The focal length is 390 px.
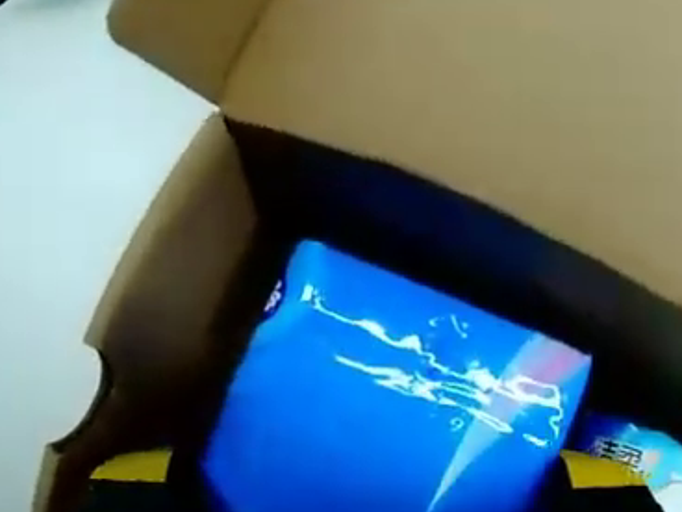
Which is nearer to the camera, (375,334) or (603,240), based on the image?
(603,240)

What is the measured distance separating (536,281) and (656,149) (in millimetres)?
45

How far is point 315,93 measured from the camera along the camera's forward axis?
0.079 m

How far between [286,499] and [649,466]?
11.2 cm

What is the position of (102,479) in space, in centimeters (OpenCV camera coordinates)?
(-5.9, 5.4, 7.1)

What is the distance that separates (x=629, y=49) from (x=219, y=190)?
0.354 feet

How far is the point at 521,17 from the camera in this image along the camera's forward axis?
0.225 ft

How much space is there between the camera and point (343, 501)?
76 millimetres

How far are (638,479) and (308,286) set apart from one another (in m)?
0.108

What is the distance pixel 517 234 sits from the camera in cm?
7.5

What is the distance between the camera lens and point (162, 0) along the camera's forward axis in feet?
0.190

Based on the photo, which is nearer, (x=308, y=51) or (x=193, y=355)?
(x=308, y=51)

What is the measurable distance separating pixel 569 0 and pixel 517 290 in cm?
7.7

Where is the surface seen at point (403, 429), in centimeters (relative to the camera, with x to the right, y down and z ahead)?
(1.4, 4.0, 8.2)

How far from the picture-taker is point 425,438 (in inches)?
3.18

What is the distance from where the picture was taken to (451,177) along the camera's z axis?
0.240ft

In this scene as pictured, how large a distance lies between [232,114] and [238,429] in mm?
74

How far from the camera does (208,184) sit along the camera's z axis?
3.58 inches

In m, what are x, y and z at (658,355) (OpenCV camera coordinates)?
(0.092, 0.028, 0.082)

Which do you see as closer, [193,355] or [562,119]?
[562,119]

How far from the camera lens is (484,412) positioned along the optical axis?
3.32 inches
